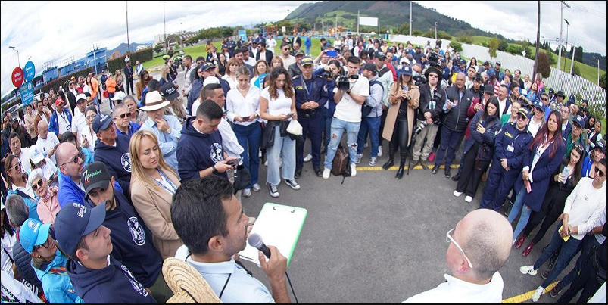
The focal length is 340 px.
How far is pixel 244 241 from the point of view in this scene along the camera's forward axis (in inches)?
67.7

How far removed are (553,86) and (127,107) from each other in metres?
6.57

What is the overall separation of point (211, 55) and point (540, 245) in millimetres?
9914

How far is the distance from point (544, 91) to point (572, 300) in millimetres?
4423

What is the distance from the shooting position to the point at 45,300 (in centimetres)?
275

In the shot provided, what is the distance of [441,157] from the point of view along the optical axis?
19.8ft

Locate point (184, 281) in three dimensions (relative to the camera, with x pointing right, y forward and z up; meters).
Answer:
(-0.51, 1.43, -0.55)

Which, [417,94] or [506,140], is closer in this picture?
[506,140]

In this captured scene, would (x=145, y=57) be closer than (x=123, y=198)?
No

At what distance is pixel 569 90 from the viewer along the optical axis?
4840 mm

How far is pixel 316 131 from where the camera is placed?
5.77m

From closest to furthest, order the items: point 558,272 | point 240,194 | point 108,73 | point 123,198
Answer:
point 123,198
point 558,272
point 108,73
point 240,194

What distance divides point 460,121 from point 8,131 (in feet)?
19.3

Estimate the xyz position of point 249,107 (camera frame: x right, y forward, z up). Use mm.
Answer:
(-803, 4984, 658)

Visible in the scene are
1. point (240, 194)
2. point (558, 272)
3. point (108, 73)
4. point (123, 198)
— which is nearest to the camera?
point (123, 198)

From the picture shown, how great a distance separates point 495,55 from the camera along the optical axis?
930 centimetres

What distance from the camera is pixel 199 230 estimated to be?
1.60m

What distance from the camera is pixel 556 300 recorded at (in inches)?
138

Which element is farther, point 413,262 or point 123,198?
point 413,262

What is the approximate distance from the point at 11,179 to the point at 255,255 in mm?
2470

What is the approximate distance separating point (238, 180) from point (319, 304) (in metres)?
1.76

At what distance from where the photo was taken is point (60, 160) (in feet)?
9.46

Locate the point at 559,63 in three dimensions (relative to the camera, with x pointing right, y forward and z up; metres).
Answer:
(3.35, 4.43, 1.16)
